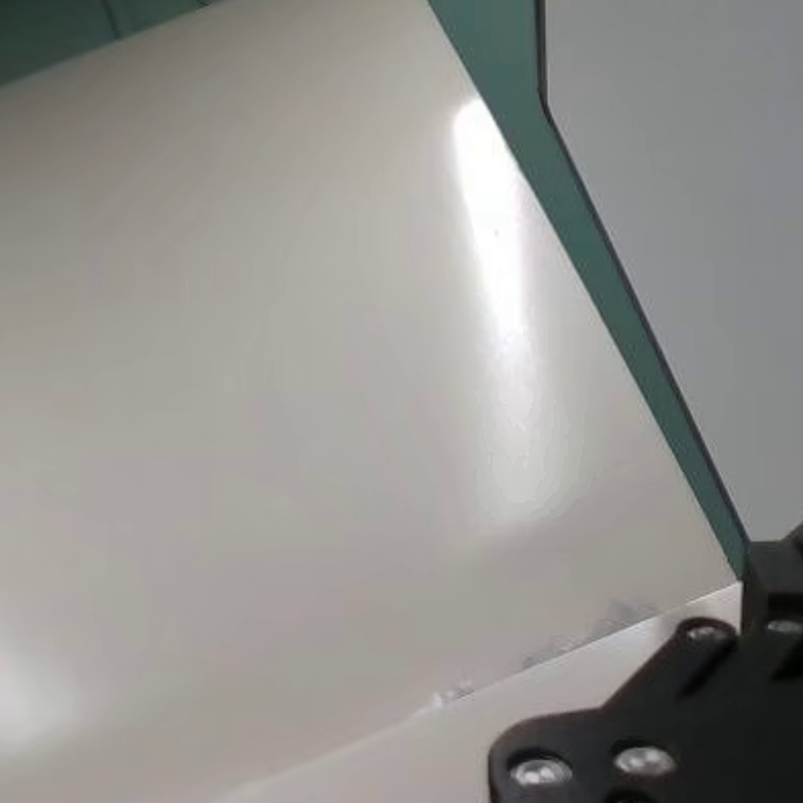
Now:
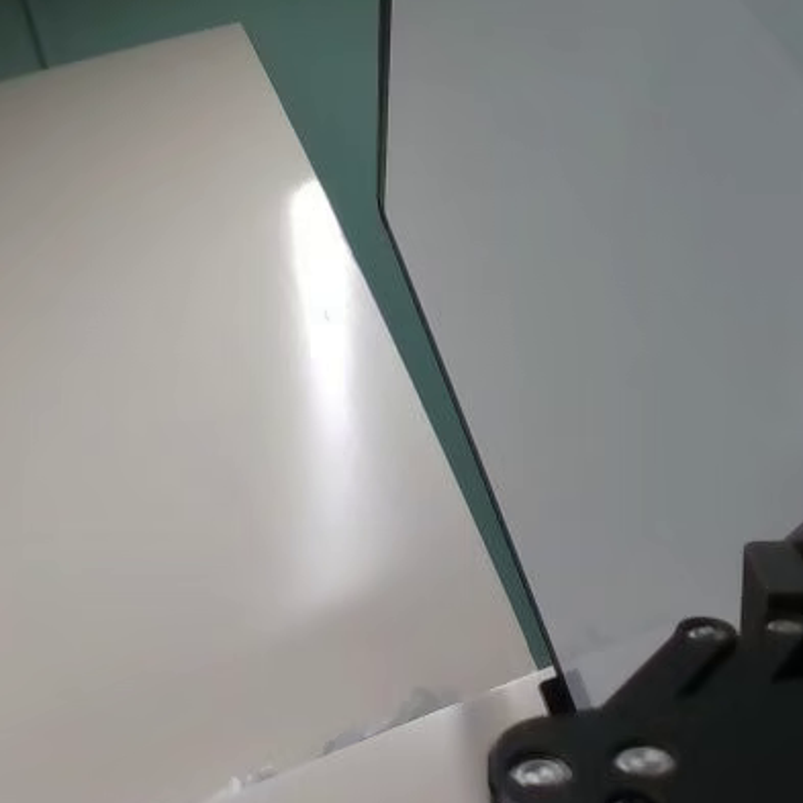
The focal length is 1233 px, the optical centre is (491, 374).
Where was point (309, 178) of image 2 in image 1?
[471, 96]
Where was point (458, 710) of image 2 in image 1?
[654, 624]
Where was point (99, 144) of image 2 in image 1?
[261, 77]
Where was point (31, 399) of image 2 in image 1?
[215, 334]
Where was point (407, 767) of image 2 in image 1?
[608, 683]
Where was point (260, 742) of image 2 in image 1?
[458, 662]
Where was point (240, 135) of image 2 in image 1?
[398, 55]
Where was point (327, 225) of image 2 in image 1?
[491, 139]
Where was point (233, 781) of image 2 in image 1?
[435, 698]
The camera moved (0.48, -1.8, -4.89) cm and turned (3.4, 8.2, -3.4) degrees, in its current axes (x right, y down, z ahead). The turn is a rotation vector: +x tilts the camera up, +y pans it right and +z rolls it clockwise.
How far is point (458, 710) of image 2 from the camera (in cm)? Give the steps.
Same point in image 1: (654, 624)
Lens distortion: small
Corrected for the turn = (654, 624) rotated by (-3.4, -8.2, 3.4) degrees = (460, 703)
Disparity in y = 703 - 710 = -7 px, too small to triangulate
Depth ≈ 118.6 cm
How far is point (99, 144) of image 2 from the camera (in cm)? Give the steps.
Same point in image 1: (261, 77)
Lens distortion: small
Corrected for the turn = (261, 77) rotated by (-3.4, -8.2, 3.4) degrees = (93, 125)
Disparity in y = 125 - 144 = -19 px
Pixels from centre = 125 - 374 = -249 px
Depth = (focal length · move down - pixels from centre · move ahead) / disparity = (1233 · (-1.8) - (-249) · (-4.89)) / (-19) = (-2219.4 - 1217.61) / (-19) = -3437.01 / (-19) = 180.9 cm
